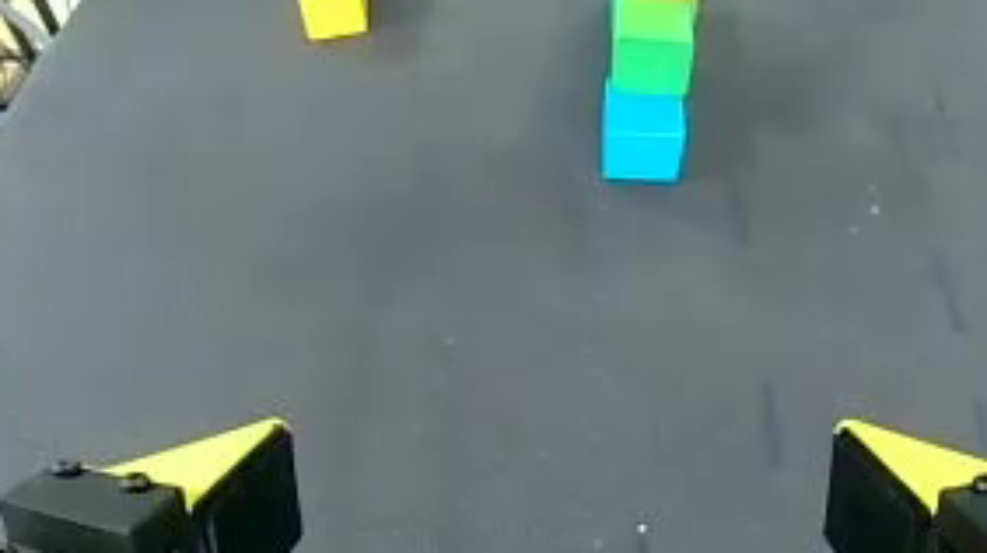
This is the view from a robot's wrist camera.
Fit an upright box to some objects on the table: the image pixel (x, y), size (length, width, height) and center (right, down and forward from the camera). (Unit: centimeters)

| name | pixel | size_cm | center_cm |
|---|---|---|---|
| blue cube | [645, 134] | [3.2, 1.7, 3.3] | [5.9, -5.2, 28.2] |

